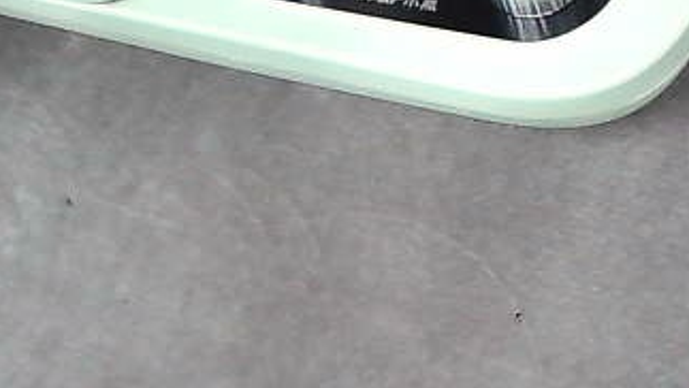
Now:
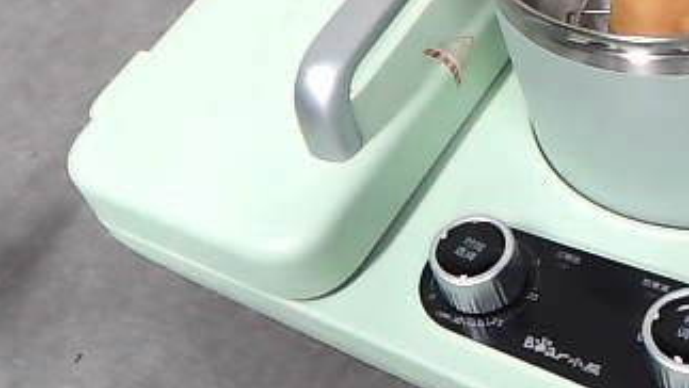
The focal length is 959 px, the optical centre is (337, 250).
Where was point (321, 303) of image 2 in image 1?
[134, 0]
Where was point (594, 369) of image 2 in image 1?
[430, 6]
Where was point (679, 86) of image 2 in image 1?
out of view
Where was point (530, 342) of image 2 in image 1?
out of view
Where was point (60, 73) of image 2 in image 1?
out of view
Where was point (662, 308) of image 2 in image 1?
out of view
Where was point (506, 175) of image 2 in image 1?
out of view
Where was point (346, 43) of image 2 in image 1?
out of view
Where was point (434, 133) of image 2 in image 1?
out of view
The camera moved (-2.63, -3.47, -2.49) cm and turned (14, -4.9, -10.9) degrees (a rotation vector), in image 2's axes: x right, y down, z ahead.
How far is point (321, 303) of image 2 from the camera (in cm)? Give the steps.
Same point in image 1: (134, 0)
Lens distortion: small
Corrected for the turn = (134, 0) rotated by (-14, 4.9, 10.9) degrees = (251, 216)
Shift in y = 216 - 303 = -87 px
Pixels from centre = 216 - 250 = -34 px
Depth = (focal length * move down - pixels from centre * move ahead) / shift = (959 * (-3.47) - (-34) * (-2.49)) / (-87) = (-3327.73 - 84.66) / (-87) = -3412.39 / (-87) = 39.2 cm
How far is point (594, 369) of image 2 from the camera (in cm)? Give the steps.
Same point in image 1: (430, 6)
Lens distortion: small
Corrected for the turn = (430, 6) rotated by (-14, 4.9, 10.9) degrees = (532, 272)
Shift in y = 272 - 369 = -97 px
Pixels from centre = 272 - 250 = 22 px
Depth = (focal length * move down - pixels from centre * move ahead) / shift = (959 * (-3.47) - 22 * (-2.49)) / (-97) = (-3327.73 - (-54.78)) / (-97) = -3272.95 / (-97) = 33.7 cm
